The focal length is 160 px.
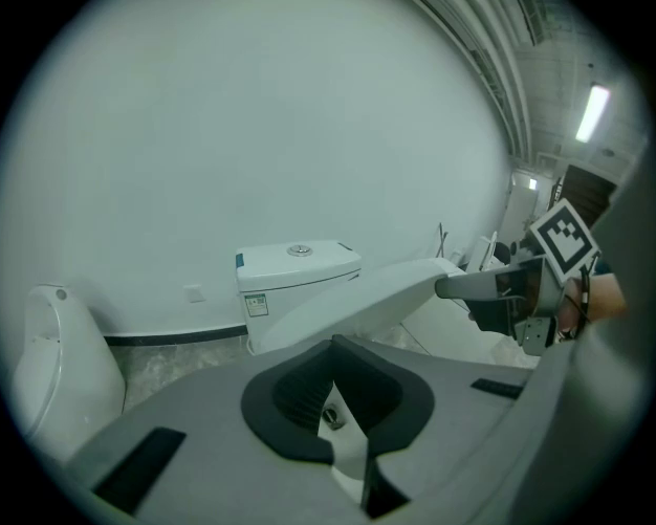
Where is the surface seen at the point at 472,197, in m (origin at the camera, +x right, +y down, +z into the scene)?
(1.637, -0.746, 1.362)

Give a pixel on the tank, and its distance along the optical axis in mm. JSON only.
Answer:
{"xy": [297, 270], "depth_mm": 329}

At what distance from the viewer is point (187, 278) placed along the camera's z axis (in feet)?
1.844

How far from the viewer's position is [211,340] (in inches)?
29.15

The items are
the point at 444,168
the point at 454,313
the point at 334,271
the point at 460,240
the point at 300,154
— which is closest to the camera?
the point at 334,271

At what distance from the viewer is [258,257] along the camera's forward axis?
1.163 feet

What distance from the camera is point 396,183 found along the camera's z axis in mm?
845

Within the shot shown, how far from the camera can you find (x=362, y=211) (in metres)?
0.831

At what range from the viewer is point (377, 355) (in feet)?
0.250

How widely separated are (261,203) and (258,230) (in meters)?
0.111

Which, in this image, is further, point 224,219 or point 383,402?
point 224,219

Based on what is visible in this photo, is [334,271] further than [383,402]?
Yes

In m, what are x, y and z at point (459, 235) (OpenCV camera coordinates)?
(1.540, -0.323, 1.535)

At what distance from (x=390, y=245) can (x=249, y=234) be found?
0.878m

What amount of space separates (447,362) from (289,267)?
30.8 centimetres

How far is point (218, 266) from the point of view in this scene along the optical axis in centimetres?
61.5

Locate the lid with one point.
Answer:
[358,301]

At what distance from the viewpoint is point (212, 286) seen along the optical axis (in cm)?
63.5

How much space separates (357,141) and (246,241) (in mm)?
680
